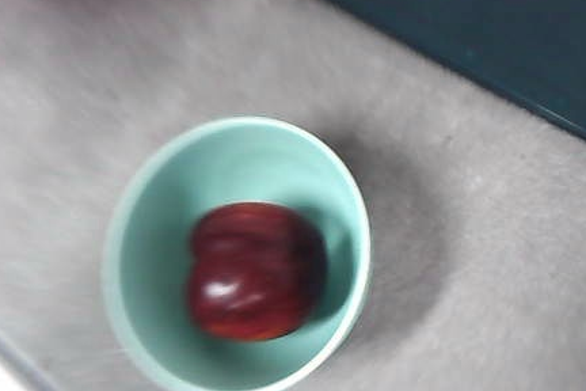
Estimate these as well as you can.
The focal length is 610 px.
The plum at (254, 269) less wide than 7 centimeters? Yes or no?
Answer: Yes
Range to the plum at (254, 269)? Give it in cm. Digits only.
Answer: 25.7
